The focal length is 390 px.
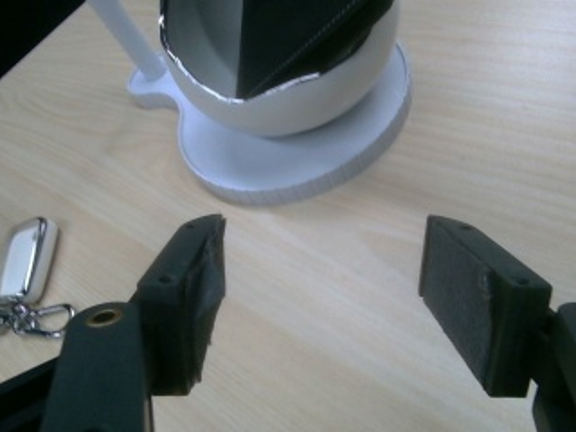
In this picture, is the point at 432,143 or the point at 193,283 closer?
the point at 193,283

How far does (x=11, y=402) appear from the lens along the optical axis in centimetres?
6.1

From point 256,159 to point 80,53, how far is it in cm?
34.6

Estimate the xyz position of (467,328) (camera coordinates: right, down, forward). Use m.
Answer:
(0.038, 0.024, 0.083)

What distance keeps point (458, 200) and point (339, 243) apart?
0.221ft

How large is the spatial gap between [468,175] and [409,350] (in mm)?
101

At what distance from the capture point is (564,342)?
6.4 cm

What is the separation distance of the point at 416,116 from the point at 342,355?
0.154 metres

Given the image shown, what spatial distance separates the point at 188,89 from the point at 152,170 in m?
0.109

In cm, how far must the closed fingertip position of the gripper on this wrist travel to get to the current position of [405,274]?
10.1

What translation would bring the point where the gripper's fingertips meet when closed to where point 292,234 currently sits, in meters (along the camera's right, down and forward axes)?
(-0.006, 0.005, 0.118)

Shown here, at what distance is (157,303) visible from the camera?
0.069m

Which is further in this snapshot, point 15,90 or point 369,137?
point 15,90

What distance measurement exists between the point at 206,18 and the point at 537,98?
0.656 feet

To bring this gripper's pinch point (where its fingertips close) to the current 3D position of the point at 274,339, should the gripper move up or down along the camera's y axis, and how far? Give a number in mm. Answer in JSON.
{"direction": "down", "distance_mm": 57}

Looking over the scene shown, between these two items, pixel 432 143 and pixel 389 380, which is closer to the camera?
pixel 389 380

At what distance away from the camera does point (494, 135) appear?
0.223 meters

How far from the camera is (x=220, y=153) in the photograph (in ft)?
0.875

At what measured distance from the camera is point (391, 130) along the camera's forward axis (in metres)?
0.238

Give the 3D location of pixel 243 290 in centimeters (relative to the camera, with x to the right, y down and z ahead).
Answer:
(-2.5, 4.2, 22.2)

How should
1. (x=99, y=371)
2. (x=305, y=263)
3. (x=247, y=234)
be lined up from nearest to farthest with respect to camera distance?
(x=99, y=371), (x=305, y=263), (x=247, y=234)

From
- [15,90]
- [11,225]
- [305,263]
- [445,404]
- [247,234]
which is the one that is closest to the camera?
[445,404]

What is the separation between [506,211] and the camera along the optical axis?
19.8 centimetres

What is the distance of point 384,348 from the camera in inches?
7.18

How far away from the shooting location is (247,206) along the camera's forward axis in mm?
253

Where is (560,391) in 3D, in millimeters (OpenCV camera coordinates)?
(46, 29, 65)

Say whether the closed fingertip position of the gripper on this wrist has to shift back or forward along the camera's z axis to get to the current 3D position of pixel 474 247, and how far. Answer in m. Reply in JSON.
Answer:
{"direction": "back", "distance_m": 0.030}
